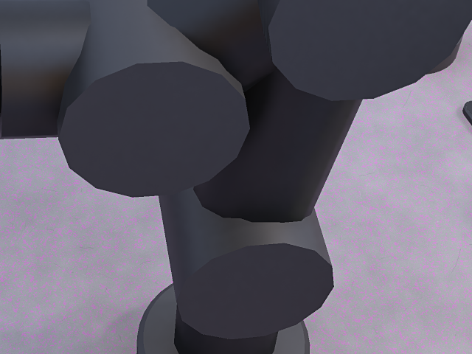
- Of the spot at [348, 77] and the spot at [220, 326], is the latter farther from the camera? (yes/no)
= yes
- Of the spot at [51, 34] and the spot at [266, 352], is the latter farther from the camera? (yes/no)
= yes
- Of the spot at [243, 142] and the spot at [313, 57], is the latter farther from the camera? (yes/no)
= no
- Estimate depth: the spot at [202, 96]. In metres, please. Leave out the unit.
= 0.438
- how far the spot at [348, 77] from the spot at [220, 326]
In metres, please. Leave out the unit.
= 0.189
